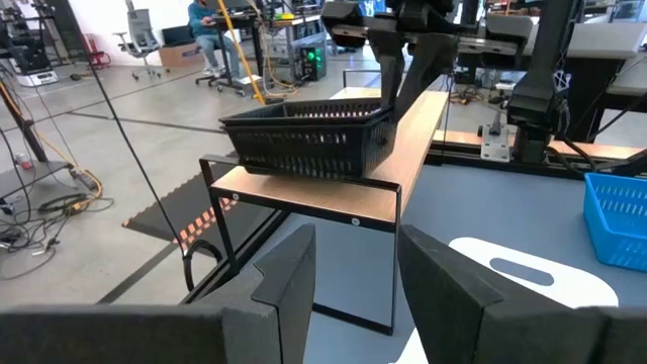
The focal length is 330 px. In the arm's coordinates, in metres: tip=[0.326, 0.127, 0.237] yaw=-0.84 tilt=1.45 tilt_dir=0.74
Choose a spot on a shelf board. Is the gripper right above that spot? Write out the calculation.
Shelf board: at (334, 198)
Going straight down, the gripper lands: below the picture
Offset right in the picture ≈ -0.010 m
Offset up in the picture ≈ 0.176 m
Picture right, in the arm's axes = (cos(yaw), sin(yaw)) = (cos(-0.84), sin(-0.84)) = (0.667, -0.745)
Picture up, in the arm's axes = (-sin(yaw), cos(yaw)) = (0.745, 0.667)
Move = offset right × picture right + offset up × picture up = -0.010 × (0.667, -0.745) + 0.176 × (0.745, 0.667) = (0.124, 0.125) m
Goal = tip + move = (0.326, 0.127) + (0.124, 0.125) = (0.450, 0.252) m
Distance to move = √(0.124² + 0.125²) = 0.176 m
Lined up (within 0.02 m)? 0.176 ≥ 0.02, so no
